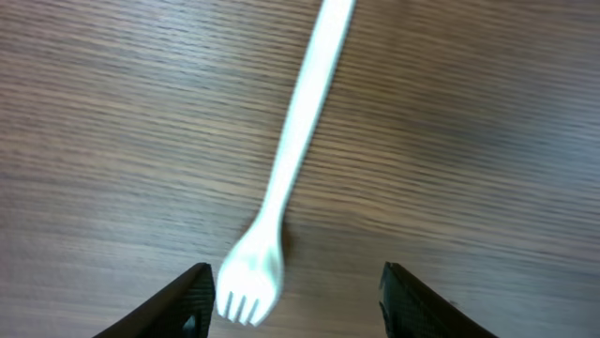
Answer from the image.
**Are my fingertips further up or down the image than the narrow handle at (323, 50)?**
Down.

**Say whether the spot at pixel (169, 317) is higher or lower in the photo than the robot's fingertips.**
Lower.

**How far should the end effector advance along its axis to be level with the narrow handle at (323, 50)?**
55 mm.

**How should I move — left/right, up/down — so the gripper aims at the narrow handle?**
10 mm to the right / 62 mm up.

